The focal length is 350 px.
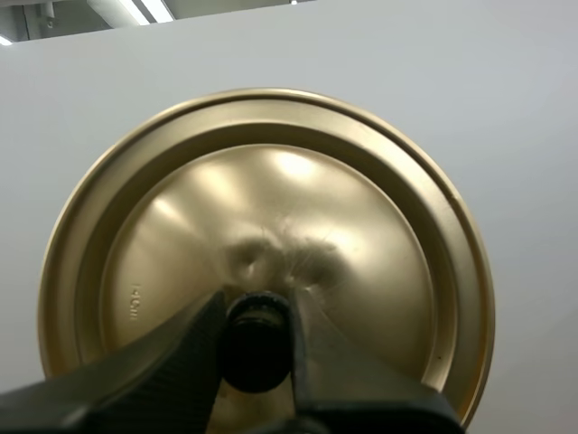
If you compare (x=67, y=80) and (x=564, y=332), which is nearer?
(x=564, y=332)

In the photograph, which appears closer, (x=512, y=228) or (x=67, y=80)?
(x=512, y=228)

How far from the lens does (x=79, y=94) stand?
0.541 meters

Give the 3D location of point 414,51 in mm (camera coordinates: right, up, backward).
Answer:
(171, 238, -503)

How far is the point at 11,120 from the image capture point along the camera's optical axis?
55.0cm

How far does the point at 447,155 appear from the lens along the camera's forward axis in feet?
1.544

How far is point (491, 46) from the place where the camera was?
0.493 m

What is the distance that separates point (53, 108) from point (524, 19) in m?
0.713

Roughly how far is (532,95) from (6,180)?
0.774 metres

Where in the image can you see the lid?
(270, 209)

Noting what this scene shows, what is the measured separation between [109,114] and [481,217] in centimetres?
55.3

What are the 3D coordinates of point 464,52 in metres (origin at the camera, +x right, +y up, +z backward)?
(0.240, 0.232, -0.495)

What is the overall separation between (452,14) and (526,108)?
173mm

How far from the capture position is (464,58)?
493mm

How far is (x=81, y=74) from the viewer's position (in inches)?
21.75

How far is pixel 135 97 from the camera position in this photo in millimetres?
531

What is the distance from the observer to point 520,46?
0.490 metres
